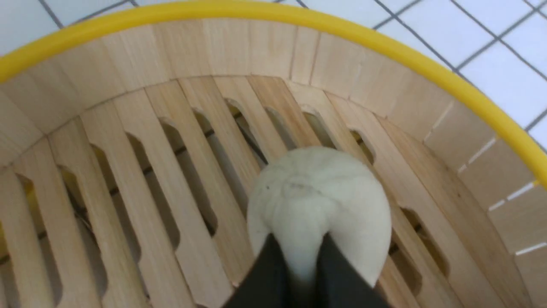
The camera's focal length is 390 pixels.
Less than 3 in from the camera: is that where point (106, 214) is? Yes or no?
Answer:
No.
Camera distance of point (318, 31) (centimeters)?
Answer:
Somewhere near 15.6 cm.
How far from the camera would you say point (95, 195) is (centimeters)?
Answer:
Close to 15.4 cm.
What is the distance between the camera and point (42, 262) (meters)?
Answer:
The camera is 0.142 m from point (42, 262).
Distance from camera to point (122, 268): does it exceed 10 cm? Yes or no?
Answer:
Yes.
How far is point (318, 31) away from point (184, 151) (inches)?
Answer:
Somewhere around 3.0 in.
